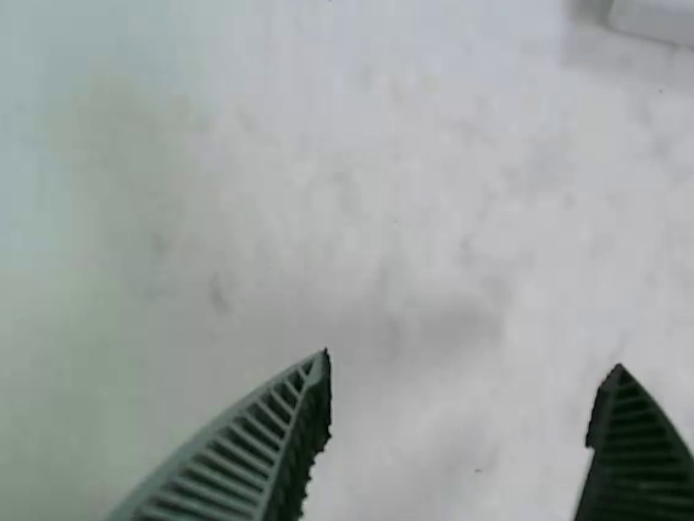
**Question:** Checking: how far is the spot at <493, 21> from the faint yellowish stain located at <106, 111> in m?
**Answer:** 0.129

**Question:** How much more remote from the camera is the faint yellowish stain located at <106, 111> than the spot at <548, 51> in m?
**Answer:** 0.027

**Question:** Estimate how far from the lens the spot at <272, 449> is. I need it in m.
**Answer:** 0.093

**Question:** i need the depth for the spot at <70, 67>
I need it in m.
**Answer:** 0.194

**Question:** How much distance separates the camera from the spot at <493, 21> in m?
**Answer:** 0.167

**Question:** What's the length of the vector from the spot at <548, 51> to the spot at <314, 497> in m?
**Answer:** 0.147

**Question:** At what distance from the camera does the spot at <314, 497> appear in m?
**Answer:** 0.160

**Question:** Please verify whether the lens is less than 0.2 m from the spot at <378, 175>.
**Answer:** Yes.

